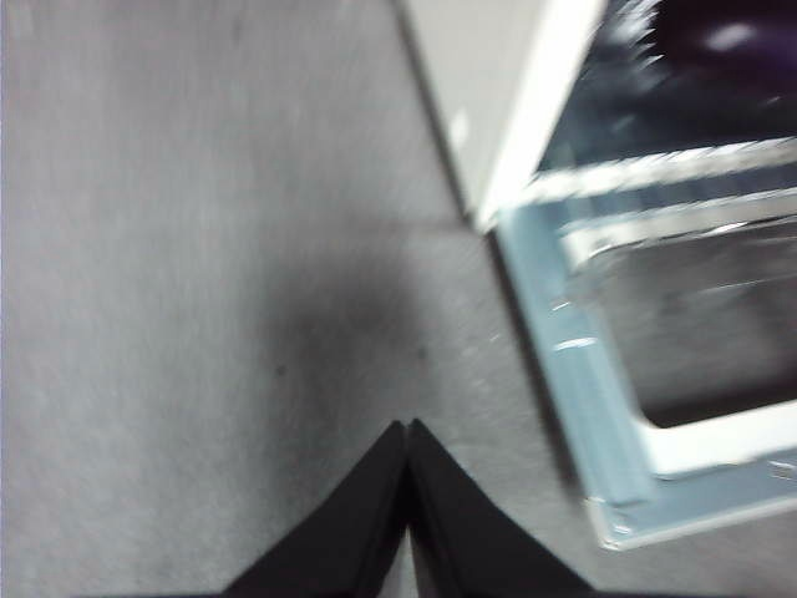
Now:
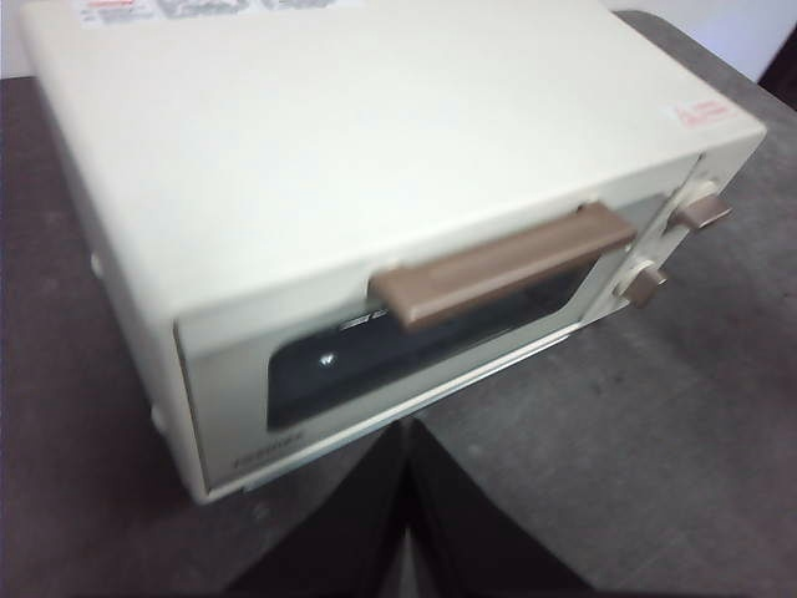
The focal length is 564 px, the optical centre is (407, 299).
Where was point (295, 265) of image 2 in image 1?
out of view
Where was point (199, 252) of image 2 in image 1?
out of view
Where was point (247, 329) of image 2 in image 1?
out of view
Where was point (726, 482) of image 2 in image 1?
out of view
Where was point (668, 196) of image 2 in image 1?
out of view
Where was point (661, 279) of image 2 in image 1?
out of view
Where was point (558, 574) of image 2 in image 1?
on the gripper
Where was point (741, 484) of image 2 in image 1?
out of view
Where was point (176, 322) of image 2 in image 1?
out of view
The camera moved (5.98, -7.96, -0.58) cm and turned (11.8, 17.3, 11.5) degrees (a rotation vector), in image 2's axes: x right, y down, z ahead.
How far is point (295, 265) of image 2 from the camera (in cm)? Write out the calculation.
Match in image 1: out of view, so can't triangulate
Depth ≈ 20.4 cm
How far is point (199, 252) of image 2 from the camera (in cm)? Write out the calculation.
Match in image 1: out of view, so can't triangulate
Depth ≈ 19.8 cm
